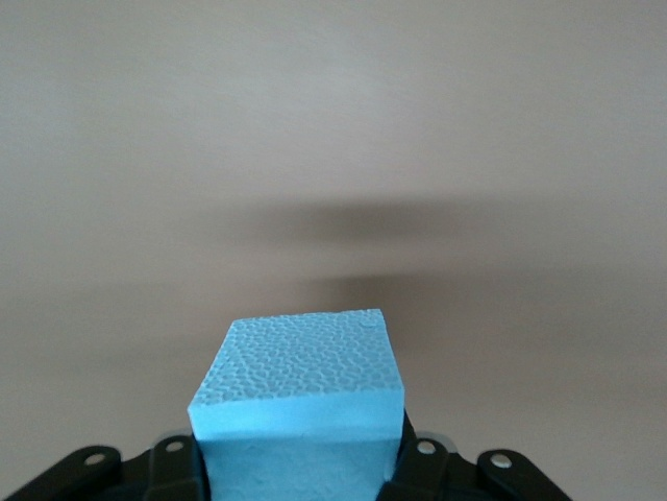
The spot at pixel x=304, y=398 and the spot at pixel x=118, y=105: how much farther off is the second one?
Roughly 15.6 centimeters
The spot at pixel x=613, y=21 and the spot at pixel x=54, y=268: how much farther off is the second one?
Roughly 4.8 centimeters
Depth of the spot at pixel x=524, y=187 from the viewer?
Roughly 28.3 centimeters
distance from the spot at pixel x=54, y=268 to the spot at pixel x=304, y=398?
Roughly 27.9 centimeters
How far is the spot at pixel x=23, y=79 from where the picture was taken?
Roughly 26.8 centimeters
From the spot at pixel x=524, y=187, how far is the spot at pixel x=575, y=277?
Roughly 8.1 centimeters
Is the spot at pixel x=575, y=277 more than 62 centimeters from where the picture was taken?
No
